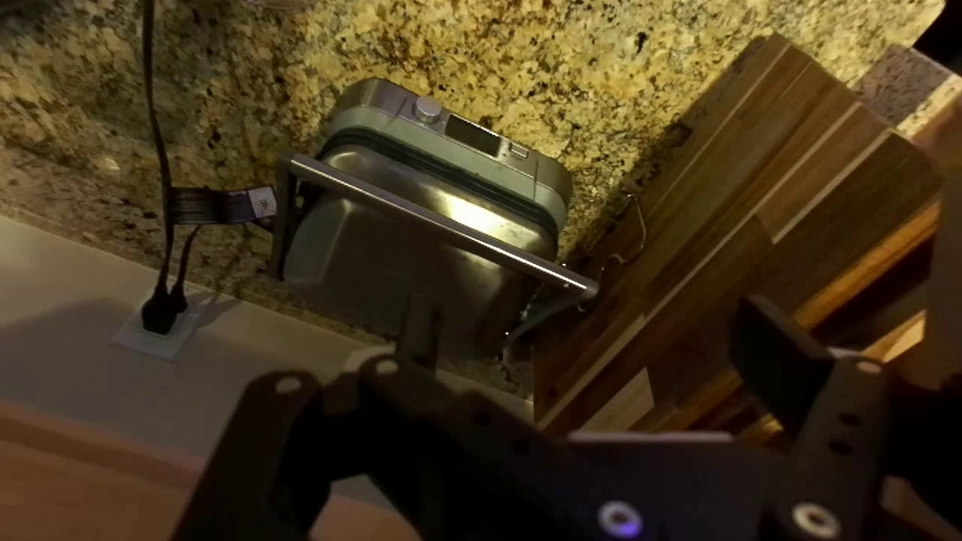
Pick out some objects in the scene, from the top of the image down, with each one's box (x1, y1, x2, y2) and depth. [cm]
- black power cord: [141, 0, 201, 334]; 64.5 cm
- wooden cutting board: [535, 36, 938, 431]; 44.8 cm
- silver panini press: [271, 79, 597, 358]; 51.8 cm
- white power outlet: [112, 283, 216, 361]; 64.0 cm

